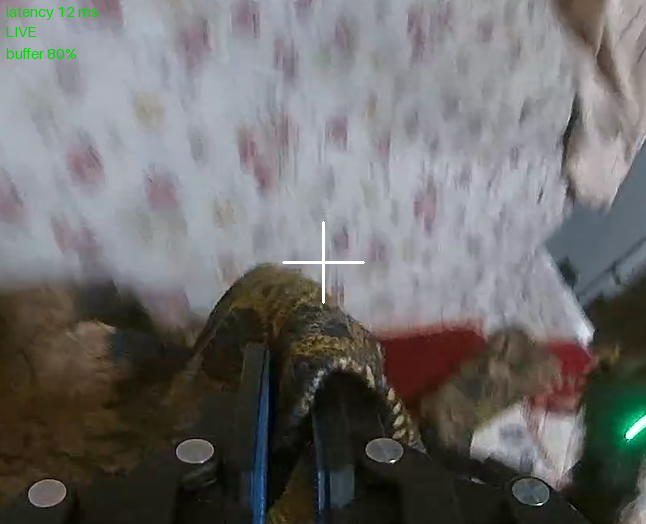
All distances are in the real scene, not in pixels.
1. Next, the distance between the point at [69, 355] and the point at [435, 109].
approx. 45.5 cm
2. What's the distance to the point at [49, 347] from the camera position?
approx. 25.9 cm
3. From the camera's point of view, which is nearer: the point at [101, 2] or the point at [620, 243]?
the point at [101, 2]
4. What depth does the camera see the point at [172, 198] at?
approx. 33.3 cm
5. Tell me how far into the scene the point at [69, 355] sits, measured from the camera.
approx. 26.7 cm
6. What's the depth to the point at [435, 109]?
approx. 52.5 cm
